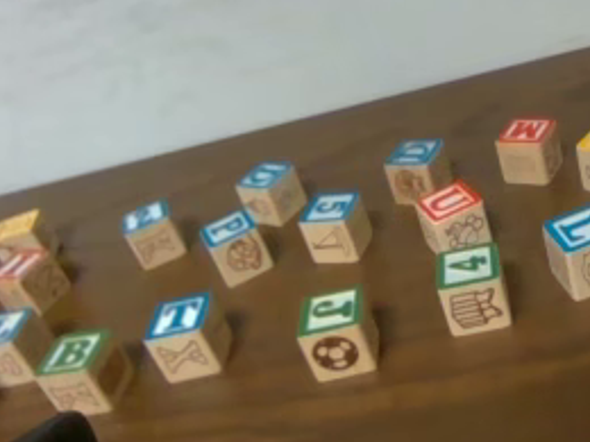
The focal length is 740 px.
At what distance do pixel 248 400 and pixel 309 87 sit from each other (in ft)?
1.03

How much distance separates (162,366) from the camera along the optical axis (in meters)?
0.40

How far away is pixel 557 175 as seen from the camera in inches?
16.81

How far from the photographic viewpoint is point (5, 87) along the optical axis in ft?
2.15

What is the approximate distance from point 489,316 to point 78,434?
0.27 meters

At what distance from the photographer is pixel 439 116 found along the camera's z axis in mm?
550

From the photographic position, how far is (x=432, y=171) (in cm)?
43.4

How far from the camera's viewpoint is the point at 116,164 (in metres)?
0.68

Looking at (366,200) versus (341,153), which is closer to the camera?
(366,200)

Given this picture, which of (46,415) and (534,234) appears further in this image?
(46,415)

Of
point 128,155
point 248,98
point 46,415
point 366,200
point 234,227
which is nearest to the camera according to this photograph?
point 46,415

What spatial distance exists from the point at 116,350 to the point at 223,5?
11.54 inches

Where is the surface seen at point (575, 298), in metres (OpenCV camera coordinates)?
(0.135, 0.038, 0.338)

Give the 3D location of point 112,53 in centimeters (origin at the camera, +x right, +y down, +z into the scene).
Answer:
(-13.9, -13.4, 62.3)

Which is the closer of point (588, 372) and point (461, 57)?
point (588, 372)

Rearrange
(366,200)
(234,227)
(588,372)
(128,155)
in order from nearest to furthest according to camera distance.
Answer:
(588,372) → (234,227) → (366,200) → (128,155)

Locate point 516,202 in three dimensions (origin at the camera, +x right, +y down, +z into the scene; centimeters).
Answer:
(13.1, -1.1, 42.2)

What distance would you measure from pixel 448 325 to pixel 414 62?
0.980 ft

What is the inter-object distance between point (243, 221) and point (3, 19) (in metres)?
0.30

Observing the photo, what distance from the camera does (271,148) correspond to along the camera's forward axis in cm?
60.4

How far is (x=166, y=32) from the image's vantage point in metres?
0.61

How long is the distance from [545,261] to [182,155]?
0.37 metres

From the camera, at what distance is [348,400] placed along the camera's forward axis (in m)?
0.34
